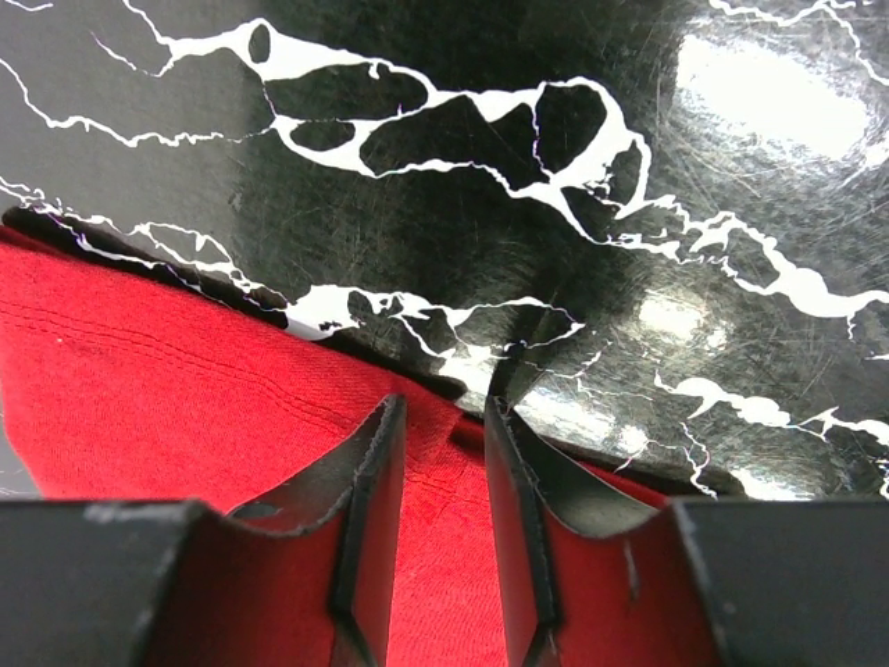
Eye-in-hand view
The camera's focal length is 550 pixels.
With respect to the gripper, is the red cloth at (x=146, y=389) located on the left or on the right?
left
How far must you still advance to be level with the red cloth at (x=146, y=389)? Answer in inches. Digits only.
0.5
